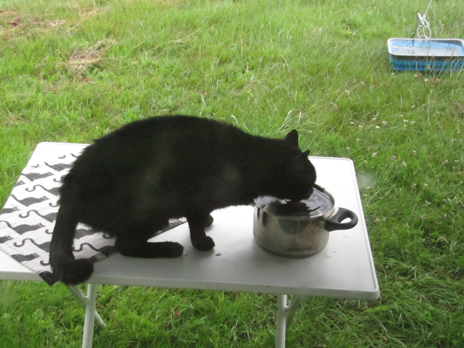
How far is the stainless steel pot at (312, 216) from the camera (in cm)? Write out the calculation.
Opposite edges: (254, 237), (356, 214)
Actual size ≈ 29.2 cm
Size in pixels = √((356 − 254)² + (237 − 214)²) = 105 px
Focal length ≈ 440 px
Distance from the camera = focal length × actual size ÷ size in pixels = 440 × 29.2 ÷ 105 = 122.4 cm
